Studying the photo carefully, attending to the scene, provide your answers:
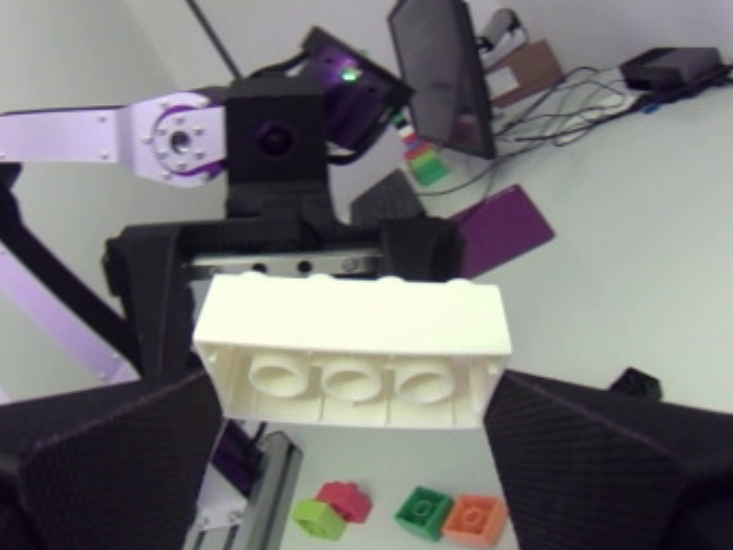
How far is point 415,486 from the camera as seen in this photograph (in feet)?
1.20

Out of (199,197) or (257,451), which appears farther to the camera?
(199,197)

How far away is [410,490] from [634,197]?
0.44 meters

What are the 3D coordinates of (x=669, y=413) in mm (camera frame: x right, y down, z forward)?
(47, 22, 64)

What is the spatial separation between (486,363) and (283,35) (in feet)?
8.64

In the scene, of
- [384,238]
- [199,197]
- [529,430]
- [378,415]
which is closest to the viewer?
[529,430]

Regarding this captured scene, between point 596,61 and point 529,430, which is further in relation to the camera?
point 596,61

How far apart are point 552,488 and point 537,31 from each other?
7.284 feet

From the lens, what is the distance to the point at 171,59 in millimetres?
2419

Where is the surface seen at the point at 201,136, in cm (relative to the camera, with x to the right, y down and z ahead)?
(-9.2, -7.7, 25.7)

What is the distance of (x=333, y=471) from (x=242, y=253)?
296mm

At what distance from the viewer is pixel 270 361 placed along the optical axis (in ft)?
0.33

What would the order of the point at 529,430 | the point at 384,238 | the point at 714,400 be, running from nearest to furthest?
1. the point at 529,430
2. the point at 384,238
3. the point at 714,400

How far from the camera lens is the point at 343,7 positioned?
2.27 m

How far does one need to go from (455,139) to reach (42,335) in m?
1.18

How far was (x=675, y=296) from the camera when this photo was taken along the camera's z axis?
0.37 m

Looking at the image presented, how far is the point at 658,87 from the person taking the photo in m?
0.77

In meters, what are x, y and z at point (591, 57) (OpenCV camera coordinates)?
(0.794, -0.752, 1.468)

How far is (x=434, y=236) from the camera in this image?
0.651ft

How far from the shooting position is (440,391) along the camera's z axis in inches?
4.25

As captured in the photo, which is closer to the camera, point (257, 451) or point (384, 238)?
point (384, 238)

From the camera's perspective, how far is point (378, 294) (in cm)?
11.3

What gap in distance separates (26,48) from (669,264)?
205.5cm
